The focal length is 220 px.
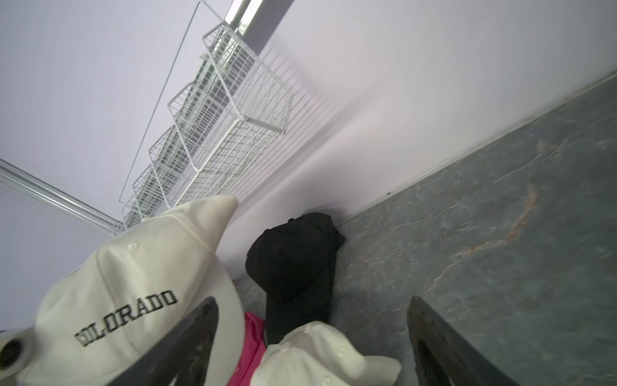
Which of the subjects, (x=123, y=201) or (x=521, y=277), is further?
(x=123, y=201)

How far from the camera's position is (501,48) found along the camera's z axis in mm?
280

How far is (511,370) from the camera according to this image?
197 mm

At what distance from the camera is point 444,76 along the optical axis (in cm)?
31.1

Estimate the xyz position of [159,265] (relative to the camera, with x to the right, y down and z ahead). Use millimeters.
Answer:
(-145, 70, 209)

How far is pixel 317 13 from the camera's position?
30.3 cm

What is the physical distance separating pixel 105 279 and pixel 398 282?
1.145 ft

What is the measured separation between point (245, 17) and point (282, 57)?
2.84 inches

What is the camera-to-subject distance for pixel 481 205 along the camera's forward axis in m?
0.30

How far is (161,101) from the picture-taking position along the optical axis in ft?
1.30

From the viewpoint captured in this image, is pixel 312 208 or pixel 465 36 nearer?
pixel 465 36

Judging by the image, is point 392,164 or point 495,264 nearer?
point 495,264

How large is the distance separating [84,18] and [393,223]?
58.4cm

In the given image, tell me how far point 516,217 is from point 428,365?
0.27 metres

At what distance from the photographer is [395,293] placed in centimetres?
31.8

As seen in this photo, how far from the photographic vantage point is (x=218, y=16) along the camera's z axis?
0.30 m

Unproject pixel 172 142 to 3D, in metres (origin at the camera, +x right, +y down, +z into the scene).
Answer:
(-0.282, -0.086, 0.443)

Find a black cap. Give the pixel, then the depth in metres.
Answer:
(294,264), 0.400 metres
